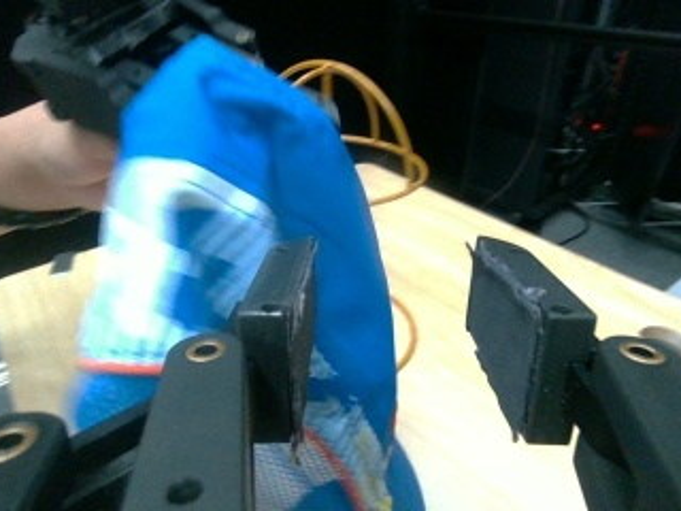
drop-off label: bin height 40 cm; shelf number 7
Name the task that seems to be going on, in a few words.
Handling a blue fabric item.

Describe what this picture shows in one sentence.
A blue fabric item with white patches and red trim is held up over a light wooden table, with black gripper jaws in the foreground, a person's hand at the left and a looped orange cable behind.

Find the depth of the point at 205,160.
12.6 cm

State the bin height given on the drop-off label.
The bin height is 40 cm.

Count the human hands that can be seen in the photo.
One hand is visible.

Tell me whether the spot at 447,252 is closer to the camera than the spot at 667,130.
yes

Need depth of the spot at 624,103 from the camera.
179.5 cm

